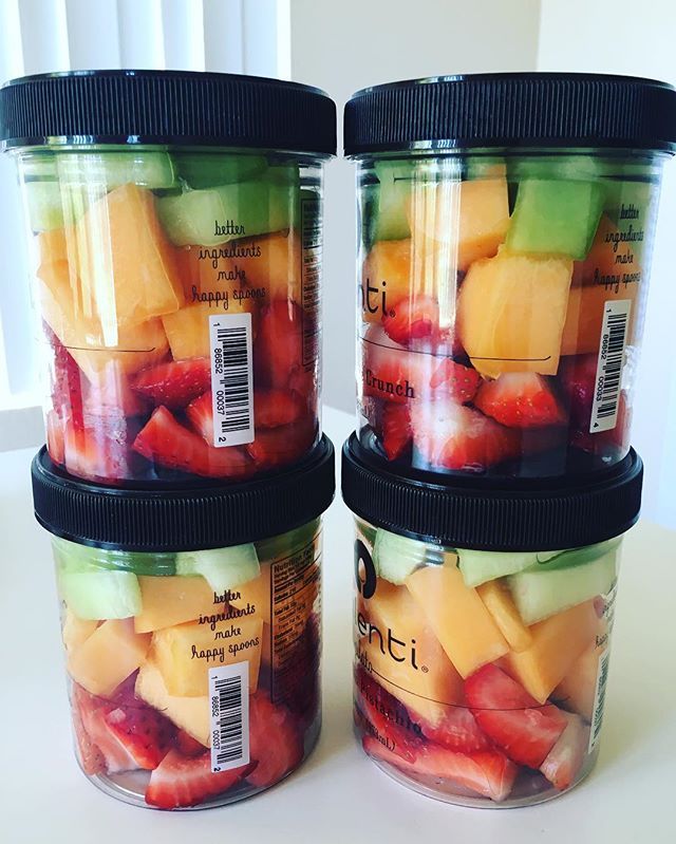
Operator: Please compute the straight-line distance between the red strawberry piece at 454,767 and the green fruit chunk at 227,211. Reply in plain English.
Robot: Roughly 0.196 m in a straight line.
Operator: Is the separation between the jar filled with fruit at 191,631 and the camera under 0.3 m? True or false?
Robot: false
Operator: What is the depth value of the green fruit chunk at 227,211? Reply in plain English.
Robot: About 0.407 m from the camera.
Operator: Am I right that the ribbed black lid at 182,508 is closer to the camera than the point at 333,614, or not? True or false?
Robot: true
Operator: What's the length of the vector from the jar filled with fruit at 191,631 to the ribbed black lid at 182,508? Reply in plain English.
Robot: Just about 0.041 m.
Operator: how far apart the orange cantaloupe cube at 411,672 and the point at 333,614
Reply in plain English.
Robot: My estimate is 0.133 m.
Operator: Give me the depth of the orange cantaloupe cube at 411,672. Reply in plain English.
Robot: It's 0.452 m away.
